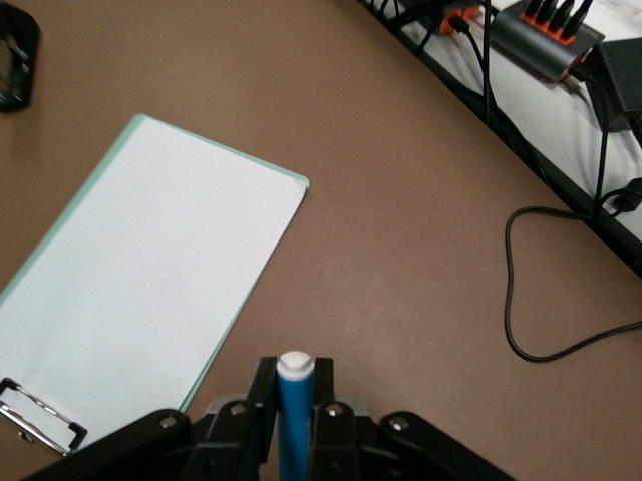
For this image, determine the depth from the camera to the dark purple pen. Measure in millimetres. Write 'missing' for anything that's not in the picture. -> missing
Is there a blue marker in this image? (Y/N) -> Y
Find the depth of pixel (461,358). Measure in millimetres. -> 306 millimetres
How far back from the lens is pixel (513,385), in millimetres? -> 295 millimetres
